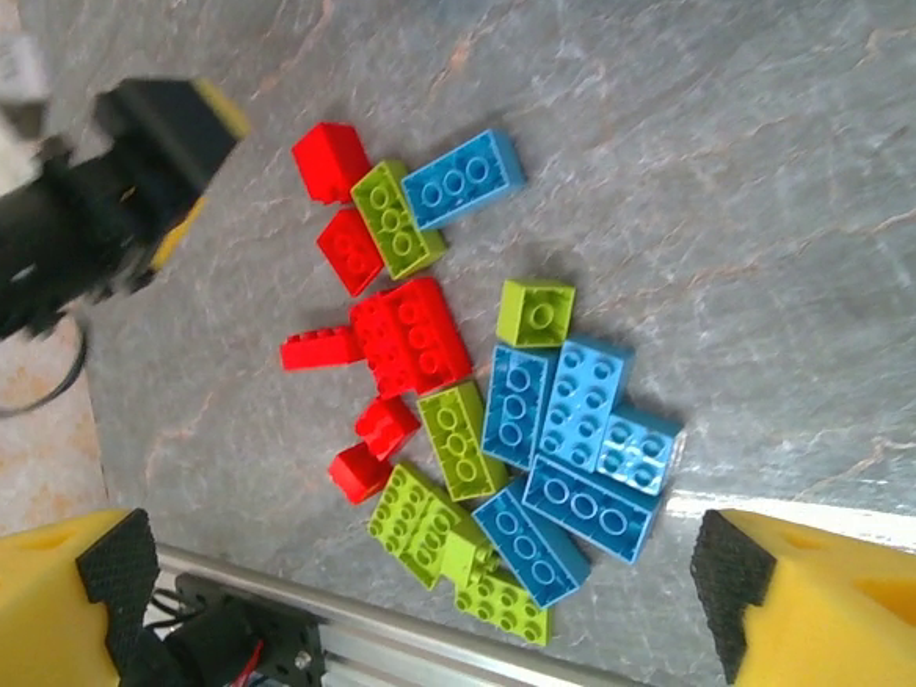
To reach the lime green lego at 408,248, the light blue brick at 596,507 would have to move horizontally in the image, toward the left.
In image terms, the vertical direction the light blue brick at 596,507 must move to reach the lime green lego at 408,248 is up.
